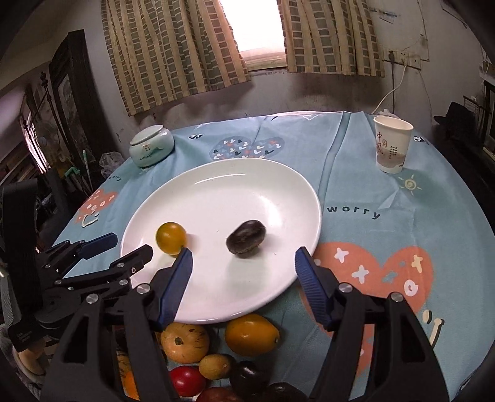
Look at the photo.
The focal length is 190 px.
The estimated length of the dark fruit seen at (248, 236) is 4.3 centimetres.
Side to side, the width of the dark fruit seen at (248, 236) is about 2.7 centimetres.
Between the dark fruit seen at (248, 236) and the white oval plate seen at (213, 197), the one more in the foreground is the dark fruit.
